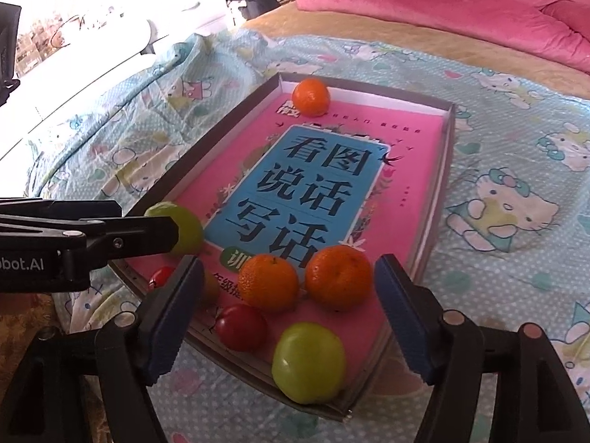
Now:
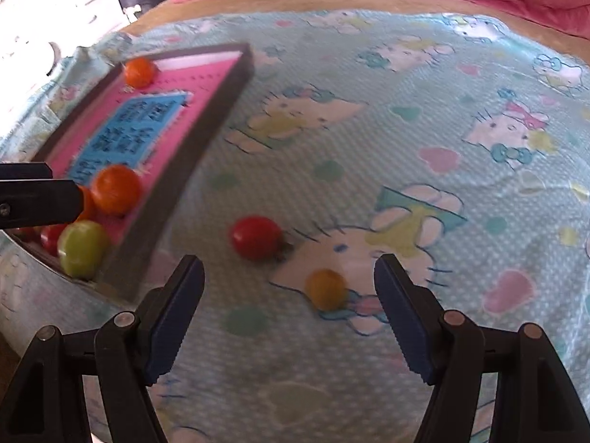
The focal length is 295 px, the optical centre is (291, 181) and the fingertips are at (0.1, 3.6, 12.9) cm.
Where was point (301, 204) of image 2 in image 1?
[526, 317]
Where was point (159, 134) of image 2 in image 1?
[364, 196]
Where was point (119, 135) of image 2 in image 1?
[299, 179]
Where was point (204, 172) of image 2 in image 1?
[435, 266]
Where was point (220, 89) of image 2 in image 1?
[441, 159]
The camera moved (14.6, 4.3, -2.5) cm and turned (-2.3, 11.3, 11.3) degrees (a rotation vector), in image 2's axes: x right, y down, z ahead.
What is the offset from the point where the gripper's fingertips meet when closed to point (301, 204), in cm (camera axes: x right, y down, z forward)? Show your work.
In image 1: (526, 317)
Lens distortion: too large to triangulate
Depth ≈ 20.6 cm
Right of the camera = (x - centre x) × depth / focal length = (301 - 291) × 20.6 / 295 = 0.7 cm
Down from the camera = (y - centre y) × depth / focal length = (204 - 181) × 20.6 / 295 = 1.6 cm
Offset = (right, down, depth) - fingertips = (0.7, 1.6, 20.6) - (0.1, 3.6, 12.9) = (0.6, -2.0, 7.7) cm
Between the fingers? no
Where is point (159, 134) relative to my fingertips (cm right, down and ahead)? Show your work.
In image 1: (364, 196)
Lens distortion: too large to triangulate
Depth ≈ 27.3 cm
Right of the camera ≈ -13.2 cm
Down from the camera ≈ -4.7 cm
Offset = (right, down, depth) - fingertips = (-13.2, -4.7, 27.3) - (0.1, 3.6, 12.9) = (-13.3, -8.3, 14.4) cm
Between the fingers? no
